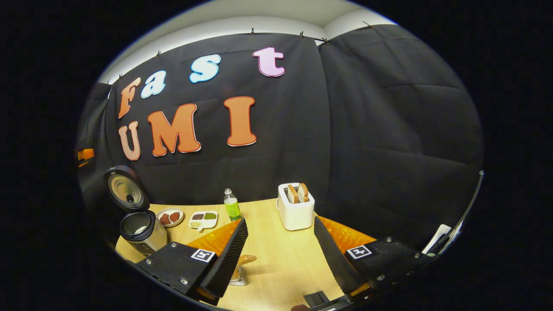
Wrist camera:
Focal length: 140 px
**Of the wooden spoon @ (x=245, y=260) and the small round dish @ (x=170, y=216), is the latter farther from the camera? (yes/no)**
yes

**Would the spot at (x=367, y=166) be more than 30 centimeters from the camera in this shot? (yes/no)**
yes

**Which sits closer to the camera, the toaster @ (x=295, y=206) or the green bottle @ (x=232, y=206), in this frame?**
Should be the toaster.

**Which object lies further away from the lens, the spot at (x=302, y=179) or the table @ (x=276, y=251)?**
The spot at (x=302, y=179).

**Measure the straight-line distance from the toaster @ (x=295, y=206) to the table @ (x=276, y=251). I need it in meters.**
Around 0.212 meters.

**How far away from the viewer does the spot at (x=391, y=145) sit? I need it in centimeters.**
Looks like 47.1 centimeters.

